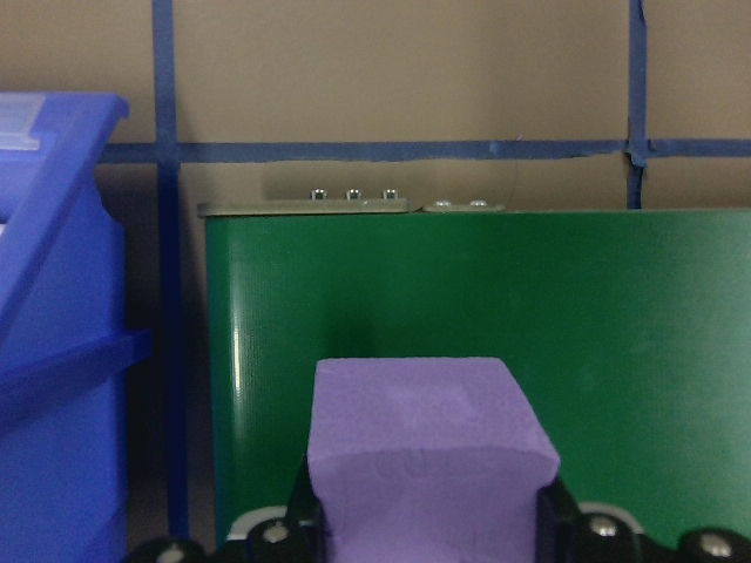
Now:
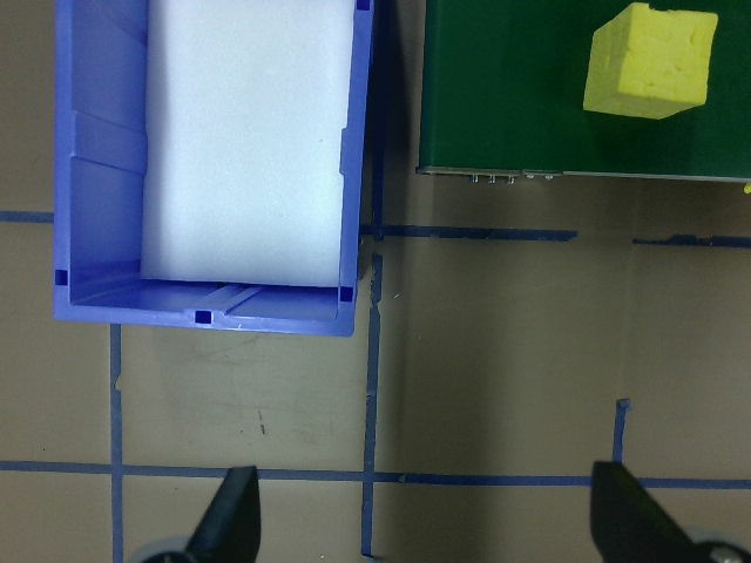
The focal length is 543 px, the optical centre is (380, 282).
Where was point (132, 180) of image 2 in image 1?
out of view
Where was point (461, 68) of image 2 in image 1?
[286, 394]
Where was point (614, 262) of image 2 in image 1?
out of view
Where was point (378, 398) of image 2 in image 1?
out of view
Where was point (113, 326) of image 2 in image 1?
out of view
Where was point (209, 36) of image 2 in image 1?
out of view
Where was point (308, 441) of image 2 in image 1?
out of view
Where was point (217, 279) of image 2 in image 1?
out of view
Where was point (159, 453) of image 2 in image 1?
out of view
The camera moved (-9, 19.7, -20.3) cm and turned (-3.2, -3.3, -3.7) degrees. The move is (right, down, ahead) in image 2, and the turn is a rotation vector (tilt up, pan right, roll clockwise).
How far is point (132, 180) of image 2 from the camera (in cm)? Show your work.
Same point in image 1: out of view, so can't triangulate
Depth by eye ~ 45.3 cm
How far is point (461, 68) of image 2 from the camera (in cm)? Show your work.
Same point in image 1: (286, 394)
Lens distortion: small
Corrected for the turn = (286, 394) rotated by (3.2, 3.3, 3.7) degrees = (313, 357)
Parallax in y = 357 - 68 = 289 px
Pixels from centre = 357 - 282 = 75 px
Depth = (focal length * move down - pixels from centre * move ahead) / parallax = (543 * 19.7 - 75 * (-20.3)) / 289 = (10697.1 - (-1522.5)) / 289 = 12219.6 / 289 = 42.3 cm
